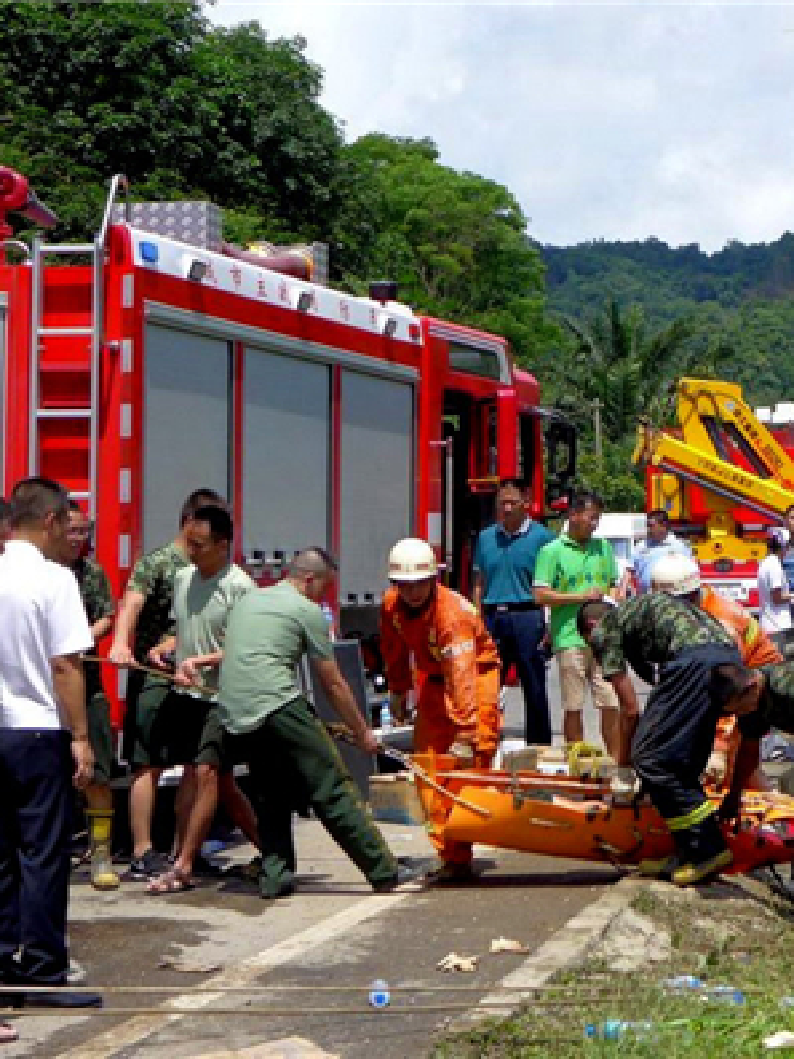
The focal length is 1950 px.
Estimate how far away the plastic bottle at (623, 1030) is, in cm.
620.7
